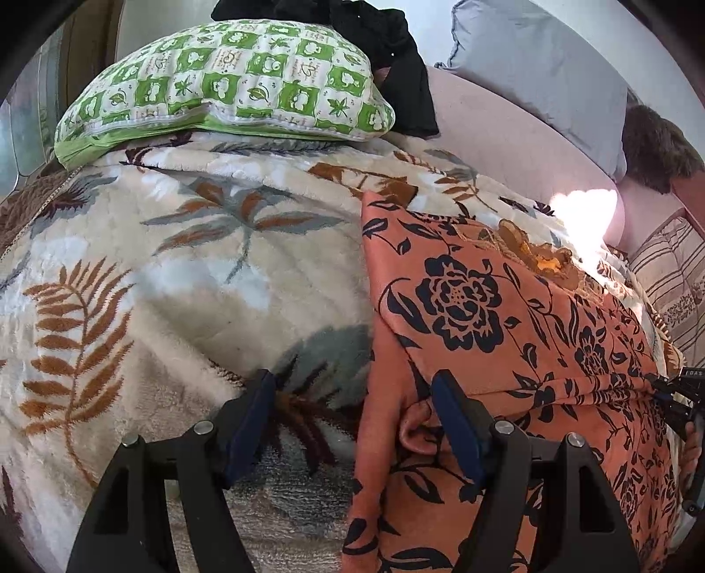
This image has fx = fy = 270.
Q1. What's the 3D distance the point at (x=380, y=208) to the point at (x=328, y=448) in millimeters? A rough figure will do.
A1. 174

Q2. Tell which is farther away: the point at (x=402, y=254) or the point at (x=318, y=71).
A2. point at (x=318, y=71)

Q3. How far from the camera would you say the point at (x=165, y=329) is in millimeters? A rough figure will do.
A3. 118

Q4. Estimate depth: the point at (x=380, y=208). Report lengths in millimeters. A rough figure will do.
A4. 206

